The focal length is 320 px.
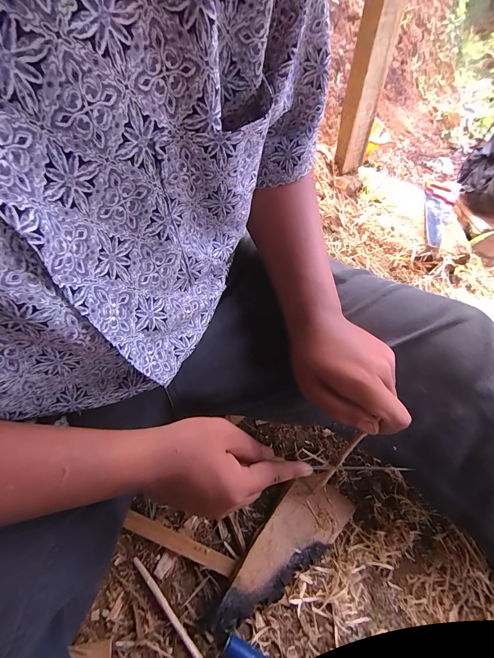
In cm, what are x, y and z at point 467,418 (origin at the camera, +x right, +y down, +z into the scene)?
(24.4, 9.9, 35.2)

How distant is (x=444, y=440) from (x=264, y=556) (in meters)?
0.25

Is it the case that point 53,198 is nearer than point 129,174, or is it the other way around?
point 53,198

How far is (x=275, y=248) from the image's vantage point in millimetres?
333

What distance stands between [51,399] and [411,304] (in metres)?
0.37

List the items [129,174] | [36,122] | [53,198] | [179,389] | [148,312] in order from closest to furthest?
[36,122] → [53,198] → [129,174] → [148,312] → [179,389]

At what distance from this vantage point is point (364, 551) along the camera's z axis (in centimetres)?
41.5

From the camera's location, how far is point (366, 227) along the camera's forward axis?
0.90 m

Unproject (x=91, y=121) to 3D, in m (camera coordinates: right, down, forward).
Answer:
(-0.080, -0.107, 0.163)

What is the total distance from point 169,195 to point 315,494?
0.41 meters

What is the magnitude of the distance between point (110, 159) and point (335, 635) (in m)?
0.52

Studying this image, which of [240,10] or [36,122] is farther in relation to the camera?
[240,10]

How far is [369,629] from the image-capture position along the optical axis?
0.37m

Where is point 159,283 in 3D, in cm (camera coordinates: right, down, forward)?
(-6.8, -3.6, 24.8)

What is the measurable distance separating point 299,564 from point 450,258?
2.743 ft

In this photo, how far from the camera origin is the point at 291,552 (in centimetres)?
39.0

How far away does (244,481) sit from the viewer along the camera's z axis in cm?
27.5

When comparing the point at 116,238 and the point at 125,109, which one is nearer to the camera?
the point at 125,109

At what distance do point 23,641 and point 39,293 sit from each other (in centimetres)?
23.8

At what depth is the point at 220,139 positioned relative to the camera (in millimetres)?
201

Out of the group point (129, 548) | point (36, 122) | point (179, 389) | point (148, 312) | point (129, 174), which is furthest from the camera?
point (129, 548)

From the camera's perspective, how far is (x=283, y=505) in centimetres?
41.9

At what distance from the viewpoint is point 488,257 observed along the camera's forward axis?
1.40 metres
